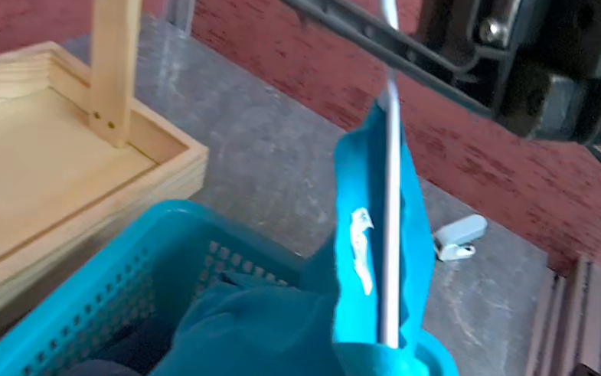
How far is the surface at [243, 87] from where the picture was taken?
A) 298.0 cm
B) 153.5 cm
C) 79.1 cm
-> C
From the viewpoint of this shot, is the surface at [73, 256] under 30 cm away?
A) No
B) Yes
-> A
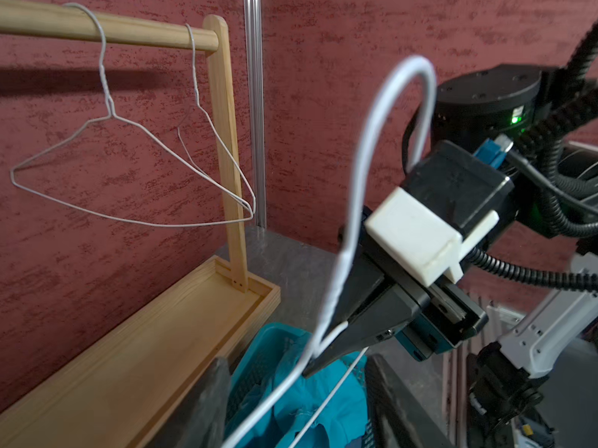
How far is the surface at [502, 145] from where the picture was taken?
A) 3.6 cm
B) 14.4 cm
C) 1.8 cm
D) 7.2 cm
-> B
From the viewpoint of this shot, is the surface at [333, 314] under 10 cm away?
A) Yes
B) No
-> B
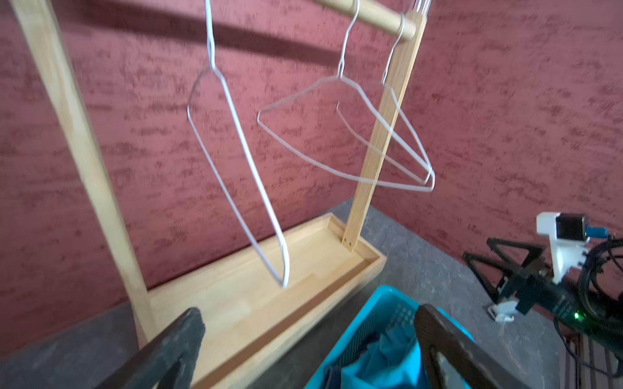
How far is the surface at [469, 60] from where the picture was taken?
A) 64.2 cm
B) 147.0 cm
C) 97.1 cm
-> A
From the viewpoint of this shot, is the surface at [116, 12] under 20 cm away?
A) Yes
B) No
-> B
